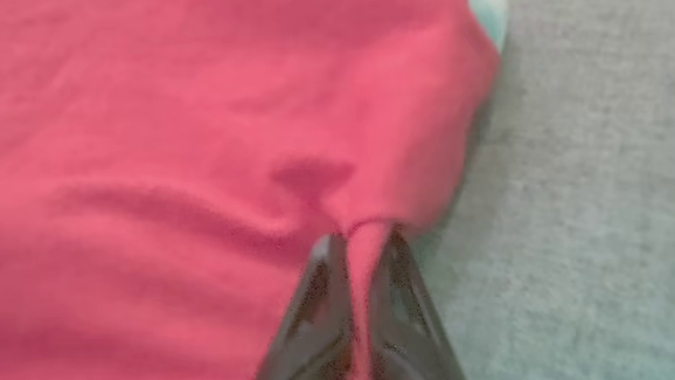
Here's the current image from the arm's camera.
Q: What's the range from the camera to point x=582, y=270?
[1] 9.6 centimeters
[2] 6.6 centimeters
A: 1
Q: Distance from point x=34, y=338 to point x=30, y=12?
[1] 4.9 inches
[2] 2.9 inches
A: 2
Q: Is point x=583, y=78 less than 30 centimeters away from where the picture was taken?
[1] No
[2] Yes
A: 2
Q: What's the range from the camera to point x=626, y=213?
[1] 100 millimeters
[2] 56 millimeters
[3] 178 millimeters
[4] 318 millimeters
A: 1
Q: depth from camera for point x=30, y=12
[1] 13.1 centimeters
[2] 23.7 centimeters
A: 1
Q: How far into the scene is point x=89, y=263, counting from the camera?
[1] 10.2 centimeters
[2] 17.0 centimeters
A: 1
